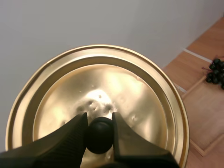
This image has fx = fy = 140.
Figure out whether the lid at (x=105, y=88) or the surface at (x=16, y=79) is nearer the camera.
the lid at (x=105, y=88)
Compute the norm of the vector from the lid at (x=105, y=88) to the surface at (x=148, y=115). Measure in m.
about 0.052 meters
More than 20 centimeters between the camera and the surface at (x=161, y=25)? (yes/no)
yes
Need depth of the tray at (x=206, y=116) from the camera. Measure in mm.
about 442 millimeters
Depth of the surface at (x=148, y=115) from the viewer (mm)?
about 138 millimeters
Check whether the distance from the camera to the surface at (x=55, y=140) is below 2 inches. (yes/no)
no
